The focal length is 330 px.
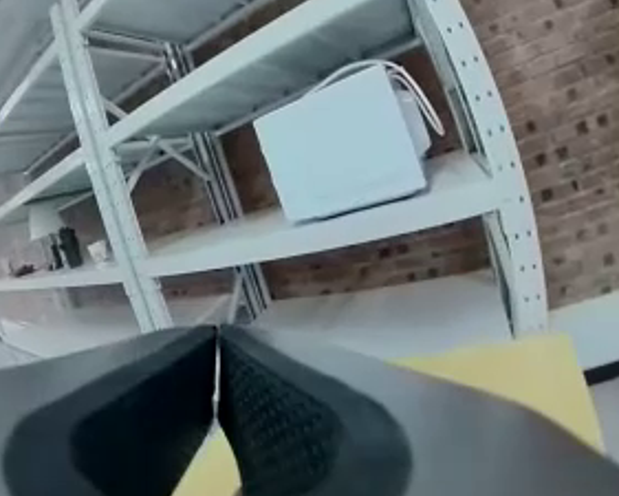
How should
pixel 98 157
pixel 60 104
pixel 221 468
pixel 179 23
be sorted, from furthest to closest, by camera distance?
1. pixel 60 104
2. pixel 179 23
3. pixel 98 157
4. pixel 221 468

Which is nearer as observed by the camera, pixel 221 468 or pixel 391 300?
pixel 221 468

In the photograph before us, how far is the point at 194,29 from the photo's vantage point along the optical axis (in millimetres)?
1185

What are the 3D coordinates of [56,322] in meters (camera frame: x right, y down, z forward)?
(-1.908, 0.696, 2.153)

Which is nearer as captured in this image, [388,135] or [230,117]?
[388,135]

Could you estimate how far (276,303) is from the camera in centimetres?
158.0

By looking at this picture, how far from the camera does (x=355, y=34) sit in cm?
80.5

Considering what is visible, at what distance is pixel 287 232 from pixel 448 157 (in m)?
0.616

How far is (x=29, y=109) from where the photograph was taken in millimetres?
1153

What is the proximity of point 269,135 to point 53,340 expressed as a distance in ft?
6.865

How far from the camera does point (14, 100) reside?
988 millimetres

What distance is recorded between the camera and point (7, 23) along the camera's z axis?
4.689ft

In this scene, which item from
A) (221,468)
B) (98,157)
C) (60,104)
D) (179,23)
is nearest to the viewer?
(221,468)

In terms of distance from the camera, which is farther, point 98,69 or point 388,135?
point 98,69

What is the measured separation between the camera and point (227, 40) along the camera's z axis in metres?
1.270

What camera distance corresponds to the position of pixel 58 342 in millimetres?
1732

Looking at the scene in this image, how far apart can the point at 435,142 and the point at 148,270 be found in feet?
3.547

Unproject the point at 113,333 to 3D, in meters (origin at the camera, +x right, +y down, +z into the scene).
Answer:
(-1.090, 0.549, 1.726)

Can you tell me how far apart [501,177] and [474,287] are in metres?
0.680

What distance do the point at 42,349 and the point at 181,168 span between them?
4.791 ft

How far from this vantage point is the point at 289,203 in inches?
29.01

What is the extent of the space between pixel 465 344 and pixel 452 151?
2.174ft

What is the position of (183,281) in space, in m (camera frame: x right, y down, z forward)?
(-0.708, 0.211, 1.852)
